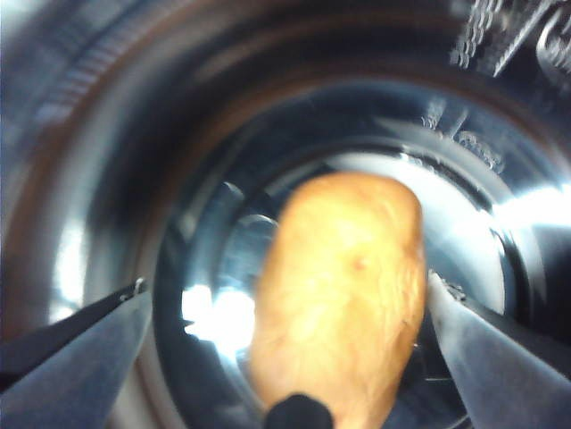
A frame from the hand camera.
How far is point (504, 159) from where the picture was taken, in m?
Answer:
about 0.169 metres
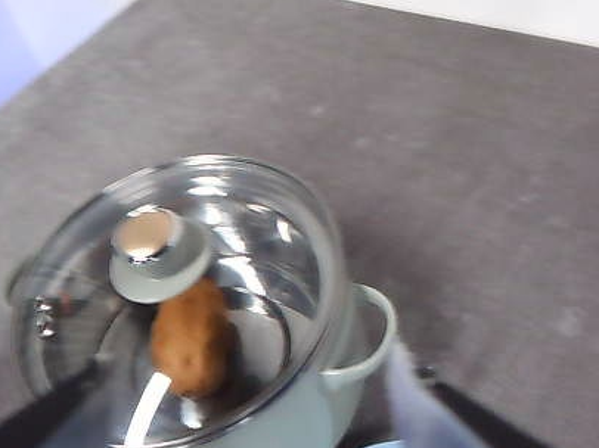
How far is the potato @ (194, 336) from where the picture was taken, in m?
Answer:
about 0.468 metres
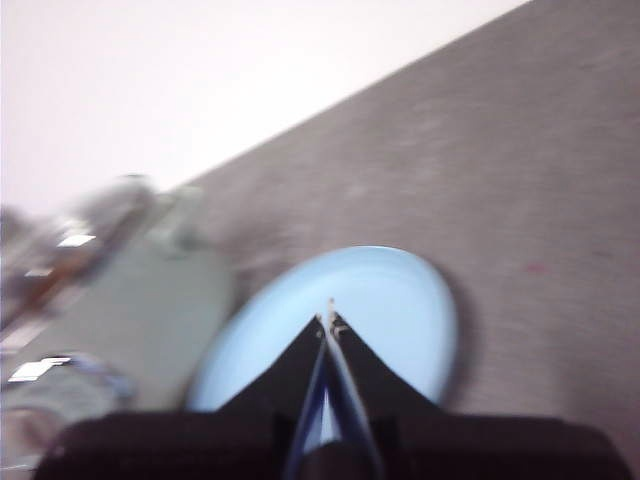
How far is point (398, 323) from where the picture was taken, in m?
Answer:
about 0.305 metres
